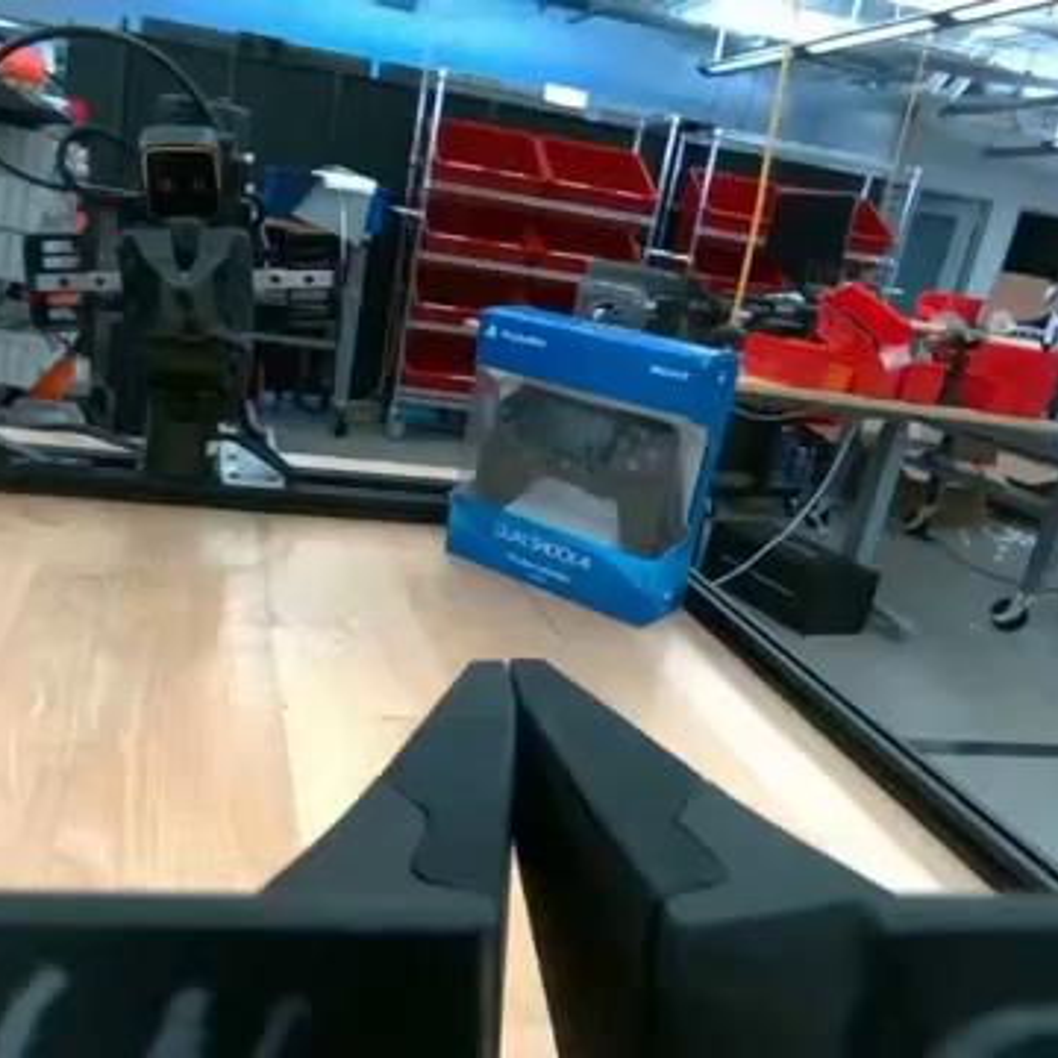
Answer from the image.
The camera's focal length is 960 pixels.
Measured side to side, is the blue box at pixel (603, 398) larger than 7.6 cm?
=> yes
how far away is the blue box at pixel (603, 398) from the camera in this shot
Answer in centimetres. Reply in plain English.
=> Depth: 60.1 cm.
